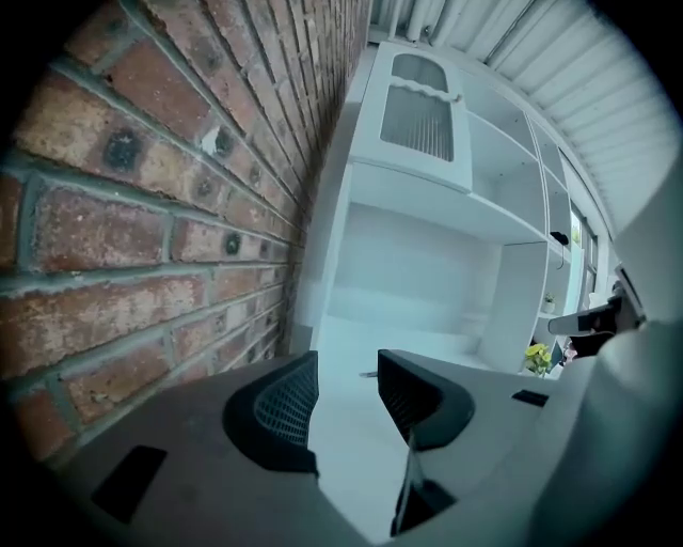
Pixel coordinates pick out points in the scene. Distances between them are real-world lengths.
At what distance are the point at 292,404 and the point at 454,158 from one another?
48.9cm

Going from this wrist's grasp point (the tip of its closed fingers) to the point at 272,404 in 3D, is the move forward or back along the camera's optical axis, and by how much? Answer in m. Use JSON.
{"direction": "back", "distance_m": 0.057}

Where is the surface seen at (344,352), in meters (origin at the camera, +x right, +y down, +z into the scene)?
(0.001, 0.248, 0.474)

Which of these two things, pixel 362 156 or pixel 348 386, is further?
pixel 348 386

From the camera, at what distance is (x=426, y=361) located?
0.236 ft

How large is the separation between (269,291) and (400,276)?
0.50 m

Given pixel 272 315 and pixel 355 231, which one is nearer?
pixel 272 315

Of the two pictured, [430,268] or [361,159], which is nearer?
[361,159]

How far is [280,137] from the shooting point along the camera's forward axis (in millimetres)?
232

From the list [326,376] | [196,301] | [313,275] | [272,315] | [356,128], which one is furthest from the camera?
[313,275]

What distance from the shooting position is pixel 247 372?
0.197ft

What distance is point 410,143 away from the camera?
292 millimetres

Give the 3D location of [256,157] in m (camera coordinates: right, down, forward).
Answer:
(-0.132, -0.174, 0.195)

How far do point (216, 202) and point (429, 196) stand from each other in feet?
1.49

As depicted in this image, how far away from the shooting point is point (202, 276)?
0.15 meters

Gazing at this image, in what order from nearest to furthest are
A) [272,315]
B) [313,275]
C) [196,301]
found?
[196,301] → [272,315] → [313,275]

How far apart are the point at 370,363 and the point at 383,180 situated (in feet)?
1.65

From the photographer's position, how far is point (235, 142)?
0.14 m

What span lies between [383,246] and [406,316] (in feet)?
1.03

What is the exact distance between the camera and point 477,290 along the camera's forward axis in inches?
25.51

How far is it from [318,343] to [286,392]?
0.29 m

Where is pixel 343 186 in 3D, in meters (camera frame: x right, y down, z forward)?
(-0.002, -0.180, 0.311)

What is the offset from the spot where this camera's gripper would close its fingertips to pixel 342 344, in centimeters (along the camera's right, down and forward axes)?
(-1.4, 18.9, 40.6)

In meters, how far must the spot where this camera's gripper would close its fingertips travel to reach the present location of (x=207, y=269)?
0.19

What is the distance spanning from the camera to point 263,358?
37.4cm

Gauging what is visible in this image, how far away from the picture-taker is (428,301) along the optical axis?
649mm

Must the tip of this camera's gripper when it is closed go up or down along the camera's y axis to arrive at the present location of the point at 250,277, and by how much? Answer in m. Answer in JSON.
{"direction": "up", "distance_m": 0.045}
